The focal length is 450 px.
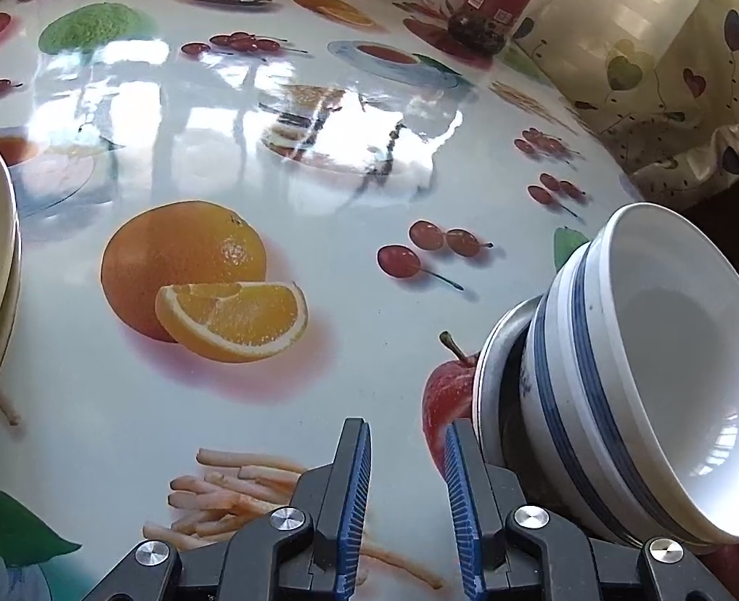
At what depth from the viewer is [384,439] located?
148mm

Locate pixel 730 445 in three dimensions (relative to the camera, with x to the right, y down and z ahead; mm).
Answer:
(127, 51, 114)

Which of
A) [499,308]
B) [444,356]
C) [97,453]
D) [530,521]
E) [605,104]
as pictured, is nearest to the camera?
[530,521]

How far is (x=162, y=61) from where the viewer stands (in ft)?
0.724

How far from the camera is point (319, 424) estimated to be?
144mm

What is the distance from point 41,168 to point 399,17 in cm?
37.7

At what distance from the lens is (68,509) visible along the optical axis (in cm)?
9.8

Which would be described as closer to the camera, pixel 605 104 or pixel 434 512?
pixel 434 512

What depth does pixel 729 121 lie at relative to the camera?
464 mm

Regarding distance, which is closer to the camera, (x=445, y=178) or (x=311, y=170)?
(x=311, y=170)

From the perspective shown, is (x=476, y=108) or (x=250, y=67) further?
(x=476, y=108)

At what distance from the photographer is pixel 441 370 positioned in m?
0.173

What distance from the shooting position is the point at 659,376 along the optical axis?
136mm

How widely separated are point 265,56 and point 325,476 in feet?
0.867

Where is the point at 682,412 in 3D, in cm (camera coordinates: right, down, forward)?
(11.3, 4.0, 12.9)

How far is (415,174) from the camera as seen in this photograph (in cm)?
23.8

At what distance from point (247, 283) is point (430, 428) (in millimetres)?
86

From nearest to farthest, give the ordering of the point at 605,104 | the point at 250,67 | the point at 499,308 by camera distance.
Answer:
the point at 499,308
the point at 250,67
the point at 605,104

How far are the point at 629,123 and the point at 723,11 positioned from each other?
25.6 cm

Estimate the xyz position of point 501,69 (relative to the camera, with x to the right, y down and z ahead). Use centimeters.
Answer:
(13.4, -24.4, 40.8)

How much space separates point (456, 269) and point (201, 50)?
21.1cm

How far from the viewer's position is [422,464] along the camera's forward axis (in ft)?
0.486

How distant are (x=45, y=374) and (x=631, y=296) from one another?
0.200 meters
